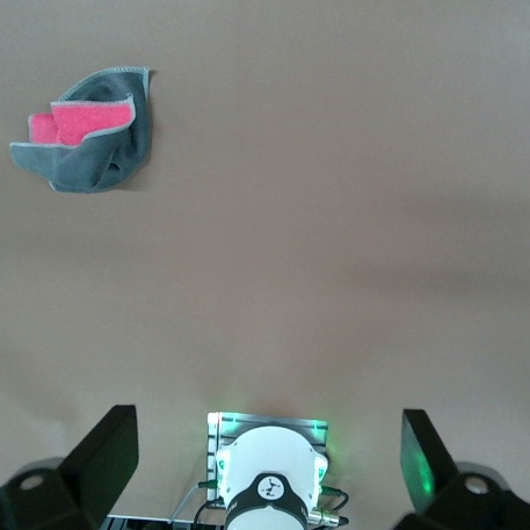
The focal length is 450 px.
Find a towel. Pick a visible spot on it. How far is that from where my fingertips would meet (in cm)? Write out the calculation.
Where the fingertips would meet: pixel (273, 416), depth ≈ 16.4 cm
Towel: pixel (87, 146), depth ≈ 51.3 cm
Forward = object depth − fingertip depth = 51.3 − 16.4 = 34.9 cm
Right of the fingertips ≈ -23.7 cm
Down from the fingertips ≈ -18.3 cm
Distance = √(forward² + right² + down²) = √(34.9² + (-23.7)² + (-18.3)²) = 46.0 cm
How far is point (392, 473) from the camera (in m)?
0.769
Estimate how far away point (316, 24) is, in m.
0.509
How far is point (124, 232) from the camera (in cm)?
60.8
